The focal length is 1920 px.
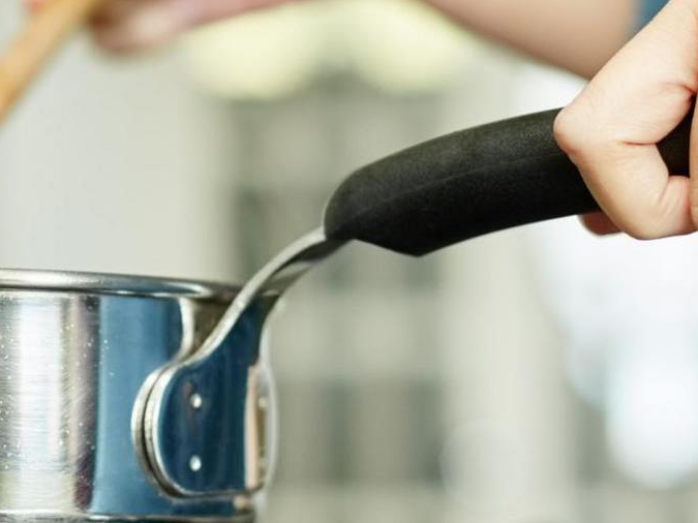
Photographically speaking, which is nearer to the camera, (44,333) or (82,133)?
(44,333)

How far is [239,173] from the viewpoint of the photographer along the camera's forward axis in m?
3.88

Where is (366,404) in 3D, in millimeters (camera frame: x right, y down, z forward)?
(33, 284, 3850)

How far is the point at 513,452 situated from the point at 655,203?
341 cm

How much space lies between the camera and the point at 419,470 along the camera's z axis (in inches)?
151

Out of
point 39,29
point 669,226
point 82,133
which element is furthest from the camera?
point 82,133

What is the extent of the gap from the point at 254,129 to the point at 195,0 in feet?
10.0

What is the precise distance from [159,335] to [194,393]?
21 mm

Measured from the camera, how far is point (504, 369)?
3.83 m

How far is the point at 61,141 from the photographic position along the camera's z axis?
150 inches

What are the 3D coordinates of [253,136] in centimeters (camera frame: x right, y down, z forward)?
(-19, -25, 389)

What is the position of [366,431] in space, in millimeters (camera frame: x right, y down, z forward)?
(33, 335, 3826)

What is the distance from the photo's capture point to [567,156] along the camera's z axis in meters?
0.46

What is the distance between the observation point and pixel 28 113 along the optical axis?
380 cm

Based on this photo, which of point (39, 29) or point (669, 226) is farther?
point (39, 29)

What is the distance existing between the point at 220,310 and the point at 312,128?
3371mm

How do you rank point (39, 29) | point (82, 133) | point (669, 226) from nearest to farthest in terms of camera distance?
point (669, 226)
point (39, 29)
point (82, 133)

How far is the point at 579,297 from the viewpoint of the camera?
3.82m

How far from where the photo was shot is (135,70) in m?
3.75

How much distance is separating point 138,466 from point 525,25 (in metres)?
0.37

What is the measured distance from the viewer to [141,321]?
50 centimetres

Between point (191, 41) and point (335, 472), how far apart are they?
904mm

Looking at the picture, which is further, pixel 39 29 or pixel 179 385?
pixel 39 29
